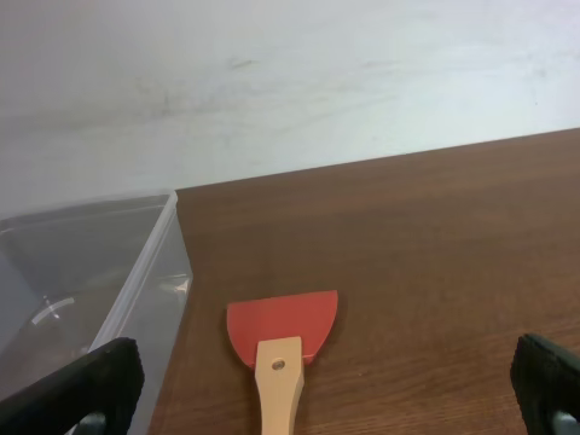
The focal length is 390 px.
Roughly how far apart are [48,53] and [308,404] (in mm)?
562

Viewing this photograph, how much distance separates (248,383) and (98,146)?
0.468 m

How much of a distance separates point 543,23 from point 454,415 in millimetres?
577

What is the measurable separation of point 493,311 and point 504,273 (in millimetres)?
54

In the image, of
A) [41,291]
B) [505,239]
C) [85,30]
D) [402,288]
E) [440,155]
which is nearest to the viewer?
[402,288]

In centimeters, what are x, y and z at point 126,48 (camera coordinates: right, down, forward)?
(-22.1, -23.0, 55.7)

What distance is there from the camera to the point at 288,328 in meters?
0.323

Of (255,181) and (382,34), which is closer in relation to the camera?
(382,34)

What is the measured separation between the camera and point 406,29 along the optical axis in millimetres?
547

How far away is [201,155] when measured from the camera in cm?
62.6

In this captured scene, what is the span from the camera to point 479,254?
1.253 ft

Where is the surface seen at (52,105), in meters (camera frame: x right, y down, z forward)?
(-0.334, -0.158, 0.589)

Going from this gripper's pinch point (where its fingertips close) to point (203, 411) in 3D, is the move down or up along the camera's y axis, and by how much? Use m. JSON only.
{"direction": "down", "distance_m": 0.105}

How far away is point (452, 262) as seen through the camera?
37.8 centimetres

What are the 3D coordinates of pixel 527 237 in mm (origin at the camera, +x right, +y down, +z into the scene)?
(252, 21, 391)

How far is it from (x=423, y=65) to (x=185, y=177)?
1.328 ft

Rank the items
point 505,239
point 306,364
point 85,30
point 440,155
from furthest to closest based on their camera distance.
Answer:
point 440,155, point 85,30, point 505,239, point 306,364

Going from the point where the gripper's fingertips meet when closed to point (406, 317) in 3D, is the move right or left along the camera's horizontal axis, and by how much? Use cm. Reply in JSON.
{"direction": "right", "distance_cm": 9.1}

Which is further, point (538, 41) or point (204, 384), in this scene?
point (538, 41)

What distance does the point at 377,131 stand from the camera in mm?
613

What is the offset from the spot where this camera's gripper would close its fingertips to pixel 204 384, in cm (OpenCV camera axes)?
(-7.3, 9.4, 21.2)

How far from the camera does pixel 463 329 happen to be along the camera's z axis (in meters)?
0.305

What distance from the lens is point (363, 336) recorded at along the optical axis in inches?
12.54

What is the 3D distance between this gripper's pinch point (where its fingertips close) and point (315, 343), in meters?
0.221

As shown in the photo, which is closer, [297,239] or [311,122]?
[297,239]

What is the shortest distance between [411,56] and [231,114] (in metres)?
0.281

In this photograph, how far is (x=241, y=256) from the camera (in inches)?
17.71
